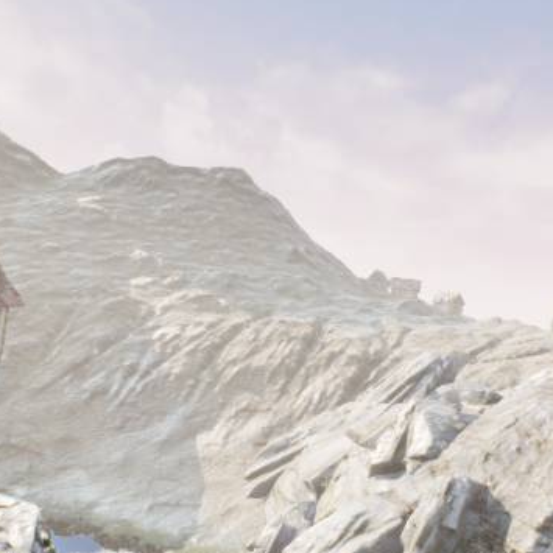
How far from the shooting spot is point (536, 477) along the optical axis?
19.7 m

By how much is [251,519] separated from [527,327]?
5344cm

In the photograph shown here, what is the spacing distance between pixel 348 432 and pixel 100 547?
1672cm

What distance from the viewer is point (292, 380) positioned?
49.1m

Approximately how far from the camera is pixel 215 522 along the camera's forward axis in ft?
97.9

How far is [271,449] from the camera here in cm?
3772

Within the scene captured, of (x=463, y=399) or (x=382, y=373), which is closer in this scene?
(x=463, y=399)

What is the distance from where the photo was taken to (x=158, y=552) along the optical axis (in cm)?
2642

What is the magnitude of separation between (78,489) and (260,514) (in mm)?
12528

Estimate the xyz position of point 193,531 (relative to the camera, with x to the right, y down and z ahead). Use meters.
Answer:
(-4.93, 15.40, 28.77)

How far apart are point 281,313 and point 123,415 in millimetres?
30609

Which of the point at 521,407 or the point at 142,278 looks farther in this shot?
the point at 142,278

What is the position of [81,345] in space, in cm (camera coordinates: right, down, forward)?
(-1986, 731, 5113)

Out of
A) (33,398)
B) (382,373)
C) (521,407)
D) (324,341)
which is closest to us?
(521,407)

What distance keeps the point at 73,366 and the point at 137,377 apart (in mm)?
6350

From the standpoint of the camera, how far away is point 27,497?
30841 mm

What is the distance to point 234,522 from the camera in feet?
98.0

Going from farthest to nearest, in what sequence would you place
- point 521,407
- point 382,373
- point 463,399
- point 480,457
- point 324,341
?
point 324,341 > point 382,373 > point 463,399 > point 521,407 > point 480,457

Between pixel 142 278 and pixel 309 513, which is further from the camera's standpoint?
pixel 142 278

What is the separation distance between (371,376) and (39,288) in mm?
40999

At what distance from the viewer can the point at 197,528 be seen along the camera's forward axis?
1146 inches

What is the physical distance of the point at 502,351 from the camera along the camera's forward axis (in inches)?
2024

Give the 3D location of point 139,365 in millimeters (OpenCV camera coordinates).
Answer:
(-13658, 9153, 49633)
